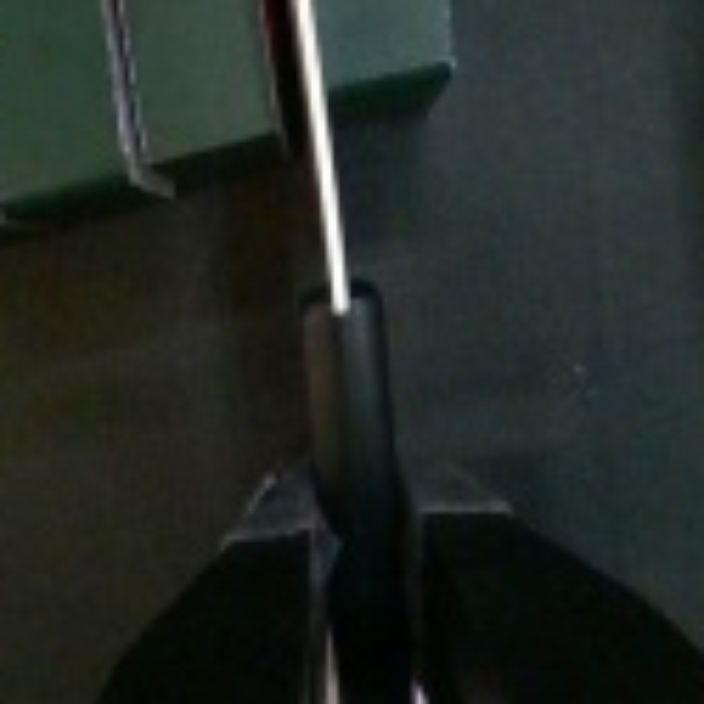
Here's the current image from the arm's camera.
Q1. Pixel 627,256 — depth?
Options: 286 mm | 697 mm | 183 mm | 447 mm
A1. 183 mm

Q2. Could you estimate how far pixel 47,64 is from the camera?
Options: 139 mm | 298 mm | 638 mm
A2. 139 mm

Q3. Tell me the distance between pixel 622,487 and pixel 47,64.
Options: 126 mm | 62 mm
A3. 126 mm

